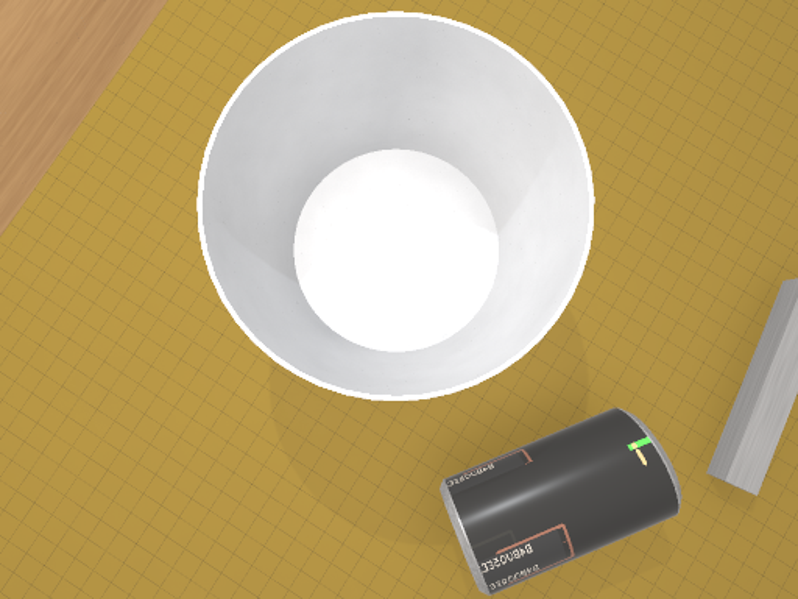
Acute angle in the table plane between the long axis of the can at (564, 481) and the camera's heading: 65°
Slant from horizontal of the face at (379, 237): 0°
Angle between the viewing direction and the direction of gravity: 5°
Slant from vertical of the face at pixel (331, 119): 10°
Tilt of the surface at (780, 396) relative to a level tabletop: 0°
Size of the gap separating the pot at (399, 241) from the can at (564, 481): 6.5 centimetres
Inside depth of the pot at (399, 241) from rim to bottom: 11.6 centimetres
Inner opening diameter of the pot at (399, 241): 17.1 centimetres
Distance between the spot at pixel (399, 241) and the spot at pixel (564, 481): 17.6 centimetres
